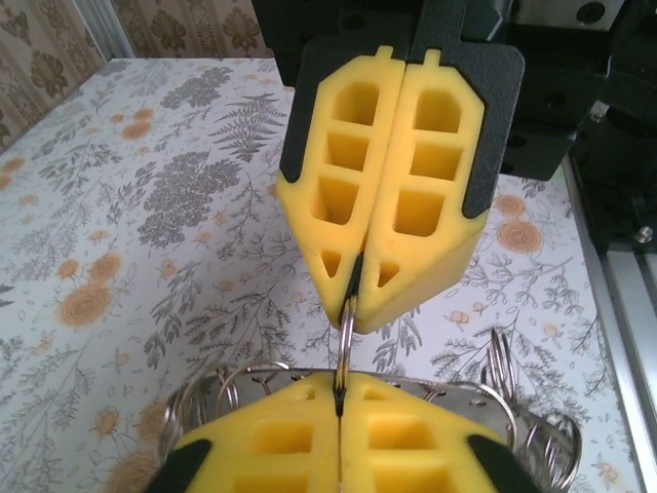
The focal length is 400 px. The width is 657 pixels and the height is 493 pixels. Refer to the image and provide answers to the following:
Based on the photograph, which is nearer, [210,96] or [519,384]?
[519,384]

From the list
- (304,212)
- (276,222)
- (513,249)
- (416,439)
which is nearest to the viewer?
(416,439)

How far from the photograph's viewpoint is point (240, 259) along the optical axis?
0.378m

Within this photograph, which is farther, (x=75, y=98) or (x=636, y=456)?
(x=75, y=98)

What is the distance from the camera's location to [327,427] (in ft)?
0.221

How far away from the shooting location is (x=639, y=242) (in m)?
0.339

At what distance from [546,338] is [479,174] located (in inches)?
10.37

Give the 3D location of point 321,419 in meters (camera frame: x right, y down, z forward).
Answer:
(-0.002, 0.030, 0.070)

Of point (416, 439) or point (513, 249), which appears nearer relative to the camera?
point (416, 439)

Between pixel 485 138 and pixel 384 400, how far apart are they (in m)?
0.059

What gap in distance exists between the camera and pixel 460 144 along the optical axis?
0.089 metres

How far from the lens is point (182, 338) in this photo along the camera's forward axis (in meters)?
0.329

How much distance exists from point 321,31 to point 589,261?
0.328 metres

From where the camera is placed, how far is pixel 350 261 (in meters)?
0.093

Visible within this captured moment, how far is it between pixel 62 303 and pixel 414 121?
38.9 centimetres

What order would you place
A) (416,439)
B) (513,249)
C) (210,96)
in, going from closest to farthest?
(416,439)
(513,249)
(210,96)

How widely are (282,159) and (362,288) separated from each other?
3.7 centimetres

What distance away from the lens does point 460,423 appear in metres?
0.068

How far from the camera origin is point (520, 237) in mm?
364

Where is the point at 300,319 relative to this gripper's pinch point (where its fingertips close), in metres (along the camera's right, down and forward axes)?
(-0.028, 0.026, 0.237)

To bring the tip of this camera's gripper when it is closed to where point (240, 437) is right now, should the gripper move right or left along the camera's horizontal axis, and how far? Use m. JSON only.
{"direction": "left", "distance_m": 0.017}

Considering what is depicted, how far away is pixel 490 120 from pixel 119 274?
0.380m

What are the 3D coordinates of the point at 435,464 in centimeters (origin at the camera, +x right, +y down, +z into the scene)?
(1.5, 3.2, 5.9)

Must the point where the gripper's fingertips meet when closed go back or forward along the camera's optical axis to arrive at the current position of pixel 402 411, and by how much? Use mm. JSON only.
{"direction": "back", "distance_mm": 21}

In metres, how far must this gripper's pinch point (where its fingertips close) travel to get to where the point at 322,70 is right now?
0.079

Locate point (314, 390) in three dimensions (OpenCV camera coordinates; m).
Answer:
(-0.004, 0.030, 0.082)

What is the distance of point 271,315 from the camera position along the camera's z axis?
1.099 feet
